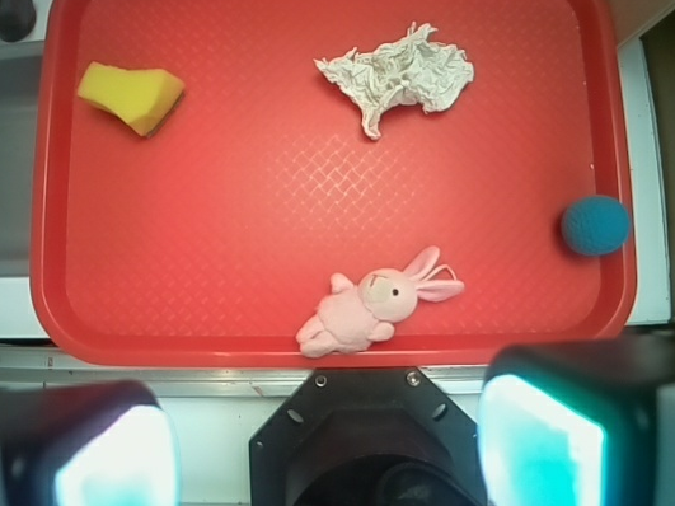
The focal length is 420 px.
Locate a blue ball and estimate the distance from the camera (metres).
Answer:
[595,225], 0.266 metres

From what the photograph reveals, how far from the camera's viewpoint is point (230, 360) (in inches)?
10.59

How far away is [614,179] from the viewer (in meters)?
0.283

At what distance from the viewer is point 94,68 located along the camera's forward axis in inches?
10.38

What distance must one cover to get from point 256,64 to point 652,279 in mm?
324

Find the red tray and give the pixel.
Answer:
(239,291)

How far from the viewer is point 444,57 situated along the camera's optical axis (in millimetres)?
284

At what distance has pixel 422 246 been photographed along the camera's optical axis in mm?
286

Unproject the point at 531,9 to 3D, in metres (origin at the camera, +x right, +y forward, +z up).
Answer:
(0.144, 0.301, 0.181)

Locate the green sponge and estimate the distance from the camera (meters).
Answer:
[131,94], 0.263 meters

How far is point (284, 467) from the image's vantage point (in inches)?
9.71

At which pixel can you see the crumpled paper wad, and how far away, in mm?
(398, 75), 276 mm

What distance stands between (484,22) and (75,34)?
0.977 ft

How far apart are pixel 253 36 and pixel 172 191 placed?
12.4 cm

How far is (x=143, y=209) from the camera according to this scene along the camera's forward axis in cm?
28.3

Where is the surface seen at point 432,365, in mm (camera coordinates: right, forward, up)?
(63, 275, -74)

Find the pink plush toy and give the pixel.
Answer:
(373,304)

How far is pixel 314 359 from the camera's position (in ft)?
0.881

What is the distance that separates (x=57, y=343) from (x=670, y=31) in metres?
0.483
